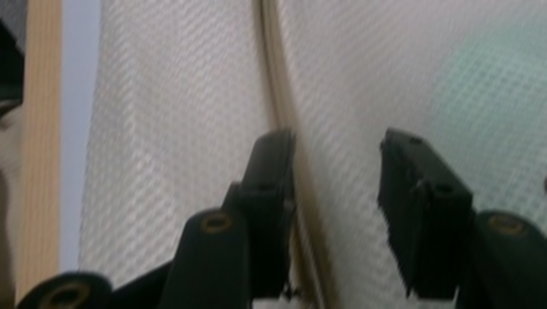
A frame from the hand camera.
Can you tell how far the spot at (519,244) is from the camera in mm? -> 61 millimetres.
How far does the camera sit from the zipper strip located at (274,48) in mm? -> 172 millimetres.
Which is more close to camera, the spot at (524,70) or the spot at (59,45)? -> The spot at (524,70).
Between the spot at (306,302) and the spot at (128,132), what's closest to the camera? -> The spot at (306,302).
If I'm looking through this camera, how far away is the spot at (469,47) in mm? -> 164 millimetres.
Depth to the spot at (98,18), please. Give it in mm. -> 182 millimetres.
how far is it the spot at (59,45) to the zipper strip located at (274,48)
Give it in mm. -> 106 millimetres.
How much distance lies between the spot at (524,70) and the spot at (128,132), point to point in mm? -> 169 millimetres.
